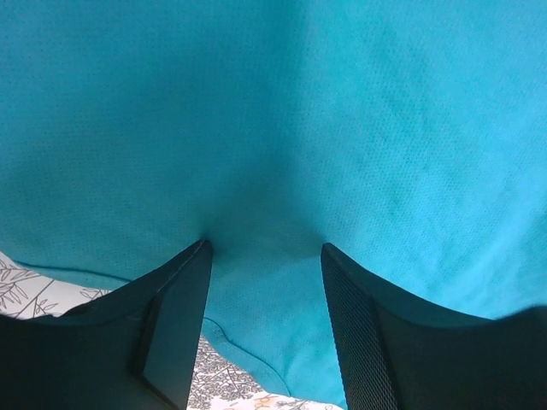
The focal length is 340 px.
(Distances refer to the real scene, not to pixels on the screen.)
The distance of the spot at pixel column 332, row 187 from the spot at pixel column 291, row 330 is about 10.1 cm.
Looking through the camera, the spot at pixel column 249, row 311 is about 18.3 cm away.
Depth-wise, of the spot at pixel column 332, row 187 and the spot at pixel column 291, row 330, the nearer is the spot at pixel column 332, row 187.
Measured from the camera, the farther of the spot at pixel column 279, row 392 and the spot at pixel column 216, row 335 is the spot at pixel column 279, row 392.
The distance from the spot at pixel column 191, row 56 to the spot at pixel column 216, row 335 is 14.8 cm.
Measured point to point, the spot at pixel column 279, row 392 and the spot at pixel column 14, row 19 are 24.5 cm apart.
